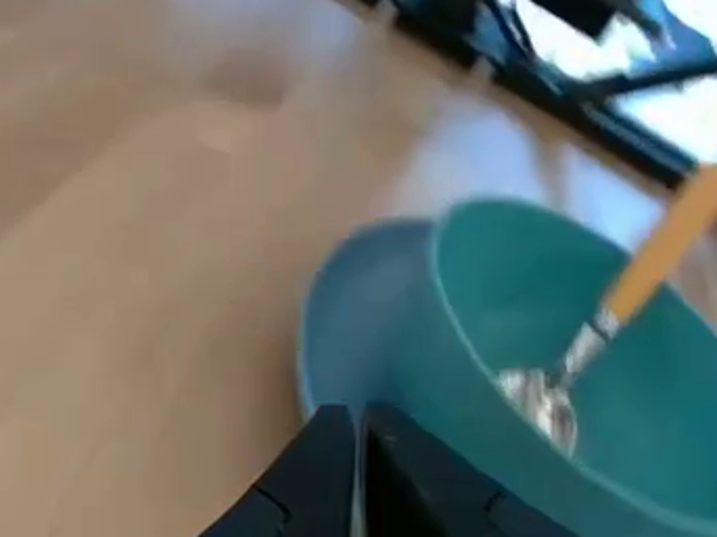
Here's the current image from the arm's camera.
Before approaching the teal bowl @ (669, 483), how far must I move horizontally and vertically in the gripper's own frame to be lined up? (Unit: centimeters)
Move the gripper 14.5cm right and 10.1cm down.
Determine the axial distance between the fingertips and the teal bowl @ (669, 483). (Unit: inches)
Approx. 5.5in.
